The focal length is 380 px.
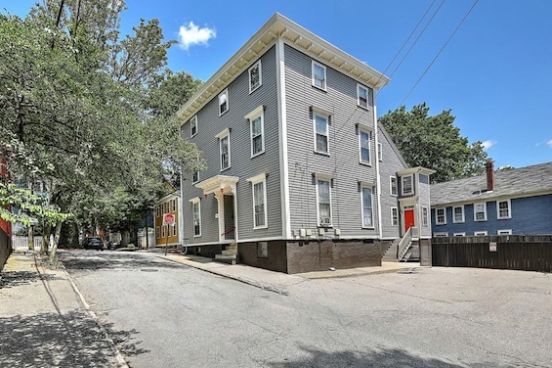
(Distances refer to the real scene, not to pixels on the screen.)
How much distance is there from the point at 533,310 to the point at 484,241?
1049cm

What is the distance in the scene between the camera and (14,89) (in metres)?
6.85

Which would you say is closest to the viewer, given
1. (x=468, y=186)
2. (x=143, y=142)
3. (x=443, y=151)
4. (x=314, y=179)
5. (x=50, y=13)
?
(x=143, y=142)

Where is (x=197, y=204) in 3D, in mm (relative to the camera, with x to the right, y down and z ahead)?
(-4320, 1108, 21089)

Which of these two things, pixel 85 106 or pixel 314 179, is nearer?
pixel 85 106

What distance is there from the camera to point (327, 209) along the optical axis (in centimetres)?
1588

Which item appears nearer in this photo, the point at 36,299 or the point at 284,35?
the point at 36,299

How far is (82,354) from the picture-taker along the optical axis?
5.06 meters

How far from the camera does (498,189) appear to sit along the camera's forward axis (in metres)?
27.7

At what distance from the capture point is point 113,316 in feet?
24.7

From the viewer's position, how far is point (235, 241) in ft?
56.1

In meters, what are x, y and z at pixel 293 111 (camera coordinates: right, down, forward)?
(0.69, -2.85, 15.02)

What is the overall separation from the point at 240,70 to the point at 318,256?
8.87 m

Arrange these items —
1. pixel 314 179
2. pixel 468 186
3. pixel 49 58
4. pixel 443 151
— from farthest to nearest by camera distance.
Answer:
pixel 443 151 → pixel 468 186 → pixel 314 179 → pixel 49 58

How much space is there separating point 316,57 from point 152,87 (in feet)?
41.3

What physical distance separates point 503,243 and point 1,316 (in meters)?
18.5

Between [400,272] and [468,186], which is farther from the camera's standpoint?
[468,186]

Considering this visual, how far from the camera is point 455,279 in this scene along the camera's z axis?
13.7 meters

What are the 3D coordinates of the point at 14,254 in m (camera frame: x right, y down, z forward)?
(-13.21, 3.57, 19.10)

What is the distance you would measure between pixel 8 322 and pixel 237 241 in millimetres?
10809

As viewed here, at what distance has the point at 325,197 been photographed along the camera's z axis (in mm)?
15886

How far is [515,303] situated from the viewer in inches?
360

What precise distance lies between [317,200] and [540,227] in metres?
18.4
